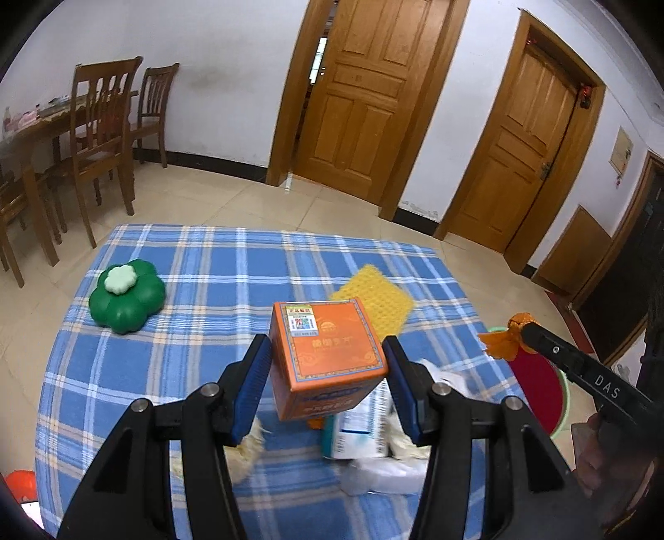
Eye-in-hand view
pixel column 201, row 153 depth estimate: 171.2 centimeters
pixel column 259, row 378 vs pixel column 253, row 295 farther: Pixel column 253, row 295
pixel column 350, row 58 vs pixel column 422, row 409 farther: Pixel column 350, row 58
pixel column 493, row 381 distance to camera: 25.5 centimeters
